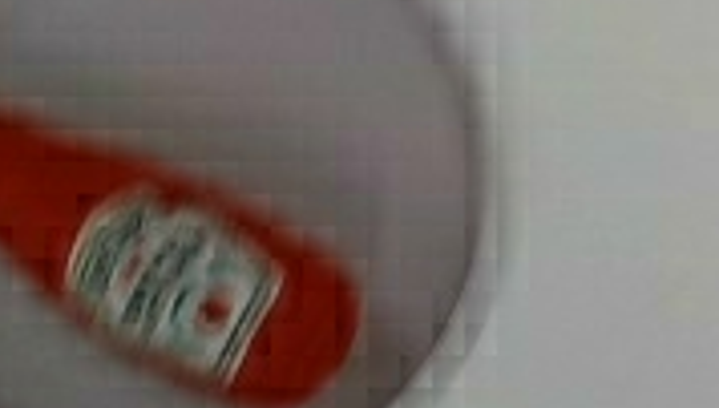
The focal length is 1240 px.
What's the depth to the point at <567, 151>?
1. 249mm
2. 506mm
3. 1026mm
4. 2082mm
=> 2
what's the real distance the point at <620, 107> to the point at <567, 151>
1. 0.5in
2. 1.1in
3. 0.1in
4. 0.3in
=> 2
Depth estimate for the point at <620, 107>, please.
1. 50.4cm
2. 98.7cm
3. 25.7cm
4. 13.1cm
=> 1
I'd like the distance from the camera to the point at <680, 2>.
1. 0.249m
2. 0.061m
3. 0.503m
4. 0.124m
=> 3
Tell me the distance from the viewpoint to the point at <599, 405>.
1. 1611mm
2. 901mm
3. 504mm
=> 3
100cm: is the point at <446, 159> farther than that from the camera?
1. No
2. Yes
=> 1
